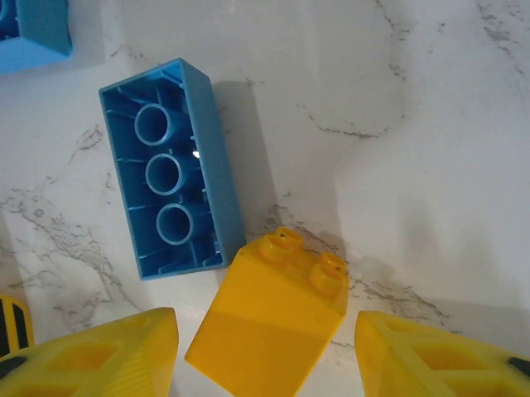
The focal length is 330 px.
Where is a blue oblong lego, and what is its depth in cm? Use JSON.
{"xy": [170, 169], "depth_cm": 10.7}
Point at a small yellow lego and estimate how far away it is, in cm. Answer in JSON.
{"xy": [269, 327], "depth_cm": 8.5}
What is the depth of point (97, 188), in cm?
13.6
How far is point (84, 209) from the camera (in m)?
0.139
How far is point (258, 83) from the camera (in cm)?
11.4
